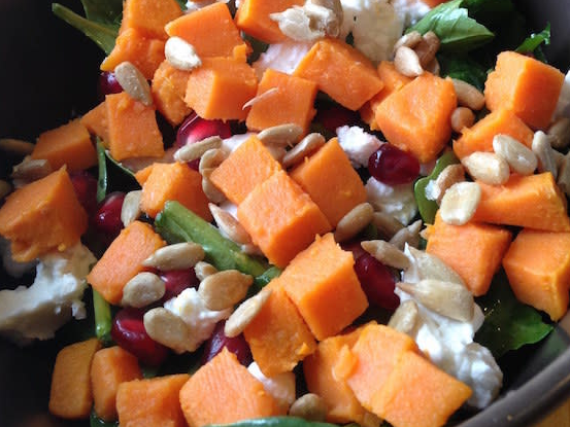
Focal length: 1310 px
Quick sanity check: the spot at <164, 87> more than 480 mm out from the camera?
No

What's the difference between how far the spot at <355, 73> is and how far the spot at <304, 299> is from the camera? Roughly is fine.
~36 mm

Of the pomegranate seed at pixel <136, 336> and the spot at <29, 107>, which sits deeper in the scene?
The spot at <29, 107>

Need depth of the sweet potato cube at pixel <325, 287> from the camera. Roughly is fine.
~238 mm

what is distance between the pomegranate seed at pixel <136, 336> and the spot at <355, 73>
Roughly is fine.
~70 mm

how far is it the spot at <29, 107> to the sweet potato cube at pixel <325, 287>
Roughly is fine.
~89 mm

